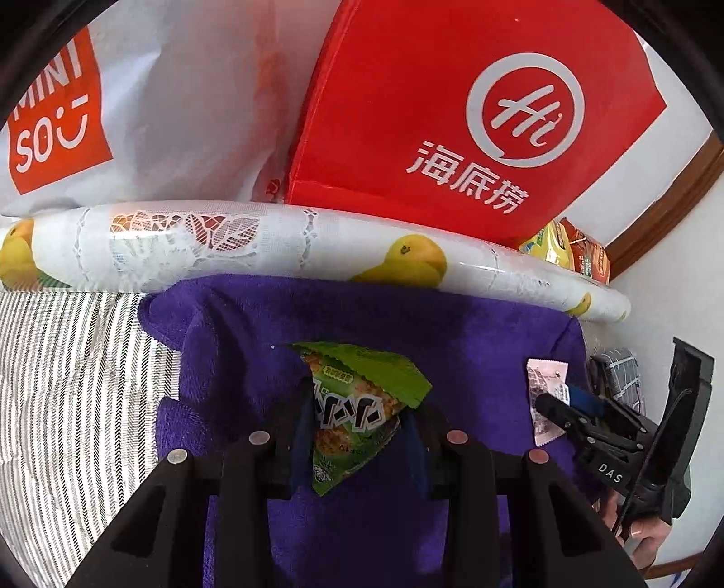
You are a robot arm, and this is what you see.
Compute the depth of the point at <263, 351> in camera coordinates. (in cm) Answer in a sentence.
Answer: That's 14.0 centimetres.
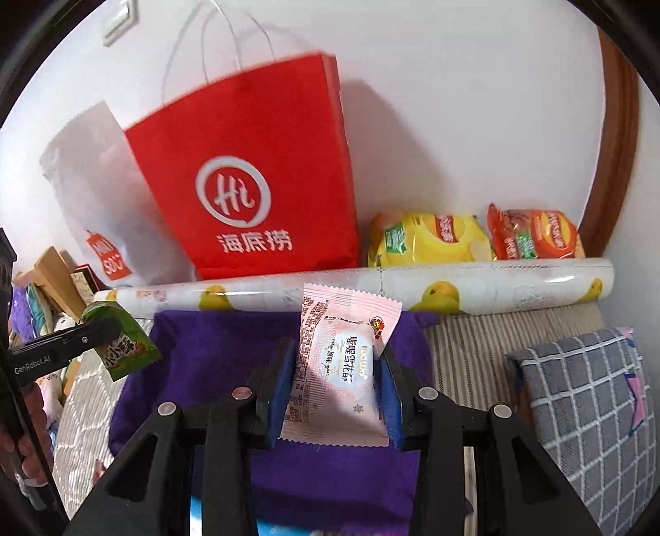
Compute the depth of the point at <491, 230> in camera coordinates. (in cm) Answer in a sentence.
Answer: That's 32.0 centimetres.
